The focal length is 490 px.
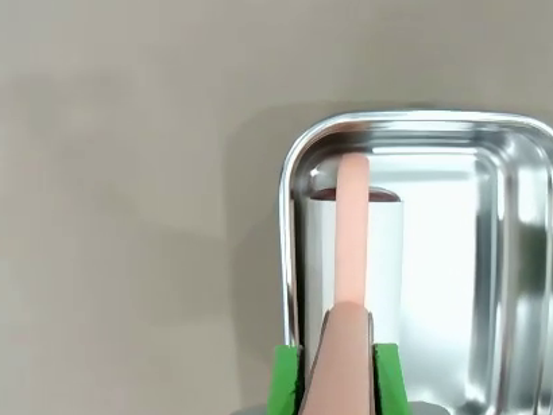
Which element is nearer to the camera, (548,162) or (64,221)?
(548,162)

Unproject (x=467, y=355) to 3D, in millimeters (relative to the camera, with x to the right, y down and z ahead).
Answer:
(104, 80, 245)

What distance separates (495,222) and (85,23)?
0.788 ft

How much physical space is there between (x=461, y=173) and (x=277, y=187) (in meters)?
0.094

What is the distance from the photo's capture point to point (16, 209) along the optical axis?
0.793ft

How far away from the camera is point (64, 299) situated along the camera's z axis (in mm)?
245

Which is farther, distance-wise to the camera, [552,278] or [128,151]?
[128,151]

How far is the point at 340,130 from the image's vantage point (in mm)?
187

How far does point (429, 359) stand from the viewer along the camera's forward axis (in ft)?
0.805

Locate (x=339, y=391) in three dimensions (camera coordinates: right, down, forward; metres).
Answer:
(0.015, 0.047, 0.118)

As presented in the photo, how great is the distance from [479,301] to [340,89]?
13.3 centimetres

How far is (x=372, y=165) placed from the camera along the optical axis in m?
0.237

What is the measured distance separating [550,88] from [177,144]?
0.202 meters

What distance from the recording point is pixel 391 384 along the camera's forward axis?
12.4cm

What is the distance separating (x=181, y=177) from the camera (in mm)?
240

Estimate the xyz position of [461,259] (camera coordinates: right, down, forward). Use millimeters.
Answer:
(96, 26, 241)

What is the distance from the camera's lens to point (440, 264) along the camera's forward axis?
0.242m

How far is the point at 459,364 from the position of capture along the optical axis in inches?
9.67

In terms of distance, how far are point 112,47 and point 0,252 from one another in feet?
0.412

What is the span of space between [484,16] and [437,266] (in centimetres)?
13.7
